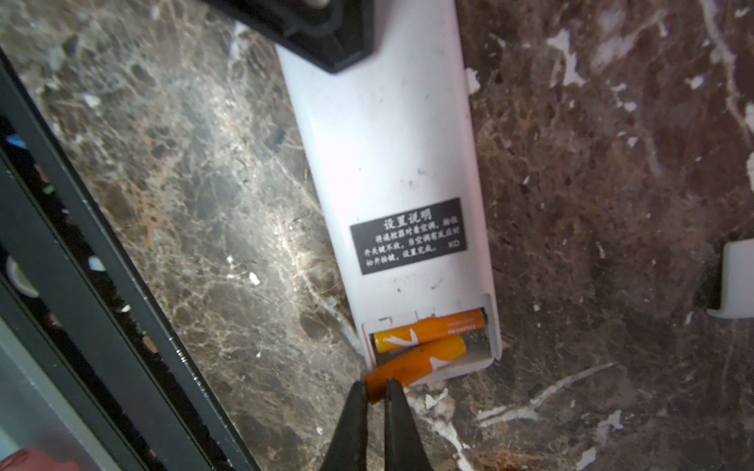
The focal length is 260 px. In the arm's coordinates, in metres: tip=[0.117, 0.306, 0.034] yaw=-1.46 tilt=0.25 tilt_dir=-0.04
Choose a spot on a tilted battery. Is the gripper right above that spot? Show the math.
Tilted battery: at (421, 358)
Going straight down, the gripper lands at: (368, 351)
Gap right in the image: about 0.019 m
Gap up in the image: about 0.011 m (as if seen from straight overhead; perspective puts the point's pixel below the landing spot)
Image right, in the arm's axes = (cos(yaw), sin(yaw)) = (cos(-1.46), sin(-1.46)) = (0.111, -0.994)
Image up, in the arm's axes = (-sin(yaw), cos(yaw)) = (0.994, 0.111)
Move = gap right * image right + gap up * image up = 0.019 * (0.111, -0.994) + 0.011 * (0.994, 0.111) = (0.013, -0.018) m
New position = tip + move = (0.117, 0.306) + (0.013, -0.018) = (0.130, 0.288) m
Distance to move = sqrt(0.013^2 + (-0.018)^2) = 0.022 m
Lined up (within 0.02 m)? 0.022 >= 0.02, so no
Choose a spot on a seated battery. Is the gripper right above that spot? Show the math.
Seated battery: at (433, 328)
Going straight down, the gripper lands at: (368, 351)
Gap right in the image: about 0.024 m
Gap up in the image: about 0.022 m
Image right, in the arm's axes = (cos(yaw), sin(yaw)) = (cos(-1.46), sin(-1.46)) = (0.111, -0.994)
Image up, in the arm's axes = (-sin(yaw), cos(yaw)) = (0.994, 0.111)
Move = gap right * image right + gap up * image up = 0.024 * (0.111, -0.994) + 0.022 * (0.994, 0.111) = (0.025, -0.021) m
New position = tip + move = (0.117, 0.306) + (0.025, -0.021) = (0.142, 0.285) m
Distance to move = sqrt(0.025^2 + (-0.021)^2) = 0.033 m
Lined up (within 0.02 m)? 0.033 >= 0.02, so no
